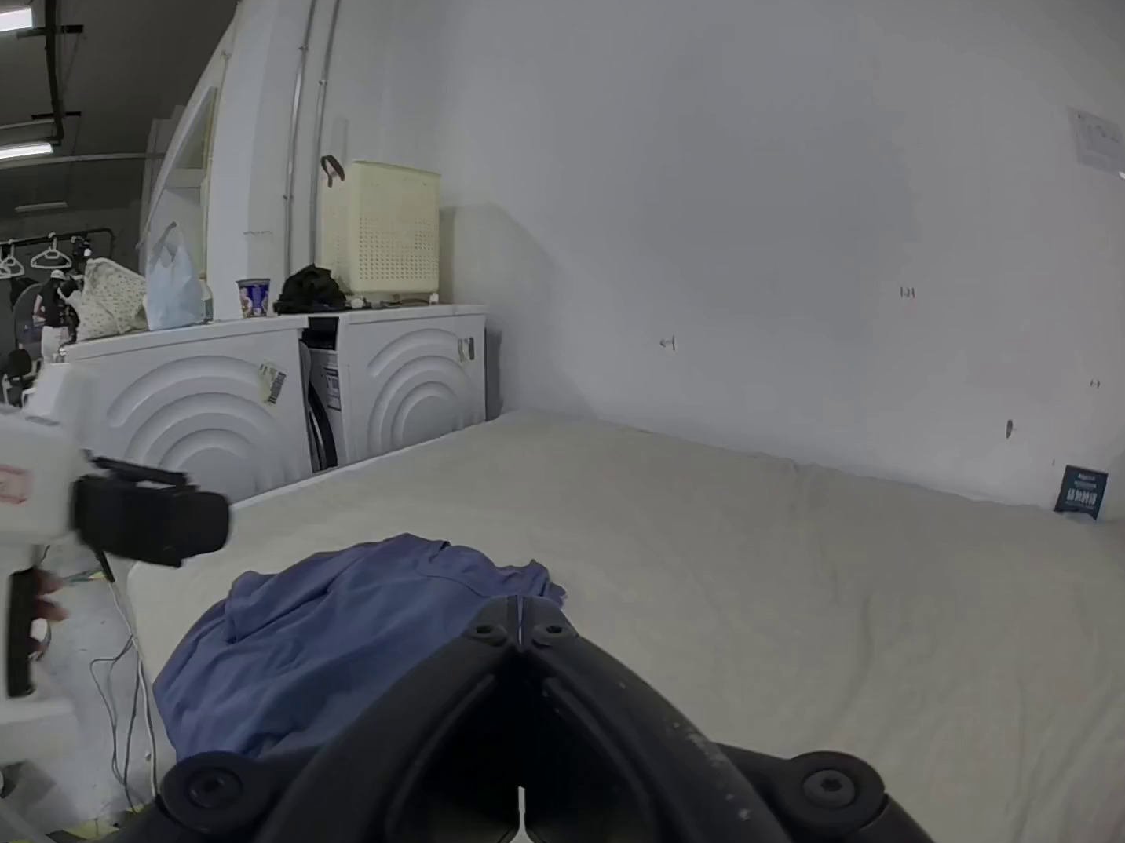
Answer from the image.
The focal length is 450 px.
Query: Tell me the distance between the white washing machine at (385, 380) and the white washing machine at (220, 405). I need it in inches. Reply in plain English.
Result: About 17.6 in apart.
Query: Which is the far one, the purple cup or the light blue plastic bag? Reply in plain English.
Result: Looks like the purple cup.
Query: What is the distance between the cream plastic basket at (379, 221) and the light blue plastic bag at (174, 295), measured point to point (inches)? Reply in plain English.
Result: It comes to 28.5 in.
